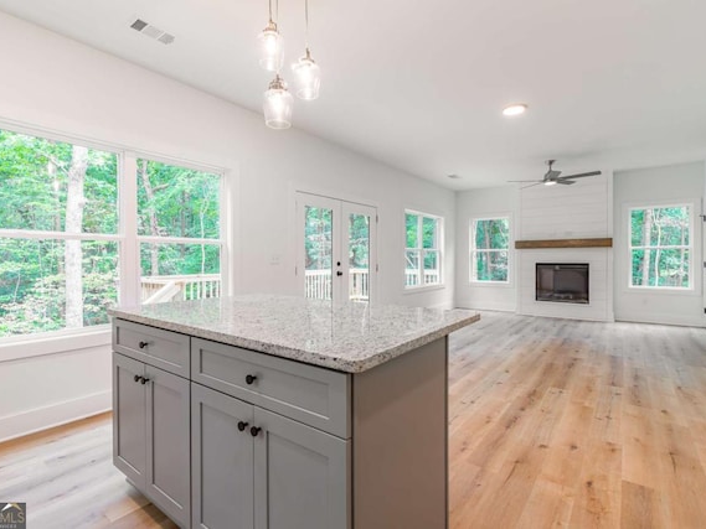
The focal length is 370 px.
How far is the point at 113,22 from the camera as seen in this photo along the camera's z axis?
96.2 inches

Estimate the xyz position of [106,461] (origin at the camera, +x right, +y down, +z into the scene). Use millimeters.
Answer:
(-1428, 1140, 2108)

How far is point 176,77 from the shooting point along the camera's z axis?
3.18 meters

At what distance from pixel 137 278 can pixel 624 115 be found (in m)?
5.17

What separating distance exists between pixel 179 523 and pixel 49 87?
9.47 ft

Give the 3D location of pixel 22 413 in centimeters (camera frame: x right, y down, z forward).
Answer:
(-220, 99, 242)

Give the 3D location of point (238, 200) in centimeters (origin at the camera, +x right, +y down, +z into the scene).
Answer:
(-118, -67, 381)

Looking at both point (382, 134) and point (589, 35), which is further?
point (382, 134)

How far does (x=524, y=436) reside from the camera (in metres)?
2.44

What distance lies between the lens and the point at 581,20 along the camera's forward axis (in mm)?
2446

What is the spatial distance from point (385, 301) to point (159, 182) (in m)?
3.91

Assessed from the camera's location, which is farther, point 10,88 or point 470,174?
point 470,174

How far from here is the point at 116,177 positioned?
2983mm

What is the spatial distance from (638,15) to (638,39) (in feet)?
1.05

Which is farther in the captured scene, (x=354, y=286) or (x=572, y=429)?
(x=354, y=286)

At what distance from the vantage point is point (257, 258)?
158 inches

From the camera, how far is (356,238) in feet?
18.3

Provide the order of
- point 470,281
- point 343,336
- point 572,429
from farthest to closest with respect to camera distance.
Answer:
point 470,281
point 572,429
point 343,336

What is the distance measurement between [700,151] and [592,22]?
4.69 metres

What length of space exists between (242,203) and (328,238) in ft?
4.85

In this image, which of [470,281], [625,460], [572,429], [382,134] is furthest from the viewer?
[470,281]

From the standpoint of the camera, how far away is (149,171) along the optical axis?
125 inches

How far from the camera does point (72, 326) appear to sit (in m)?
2.75
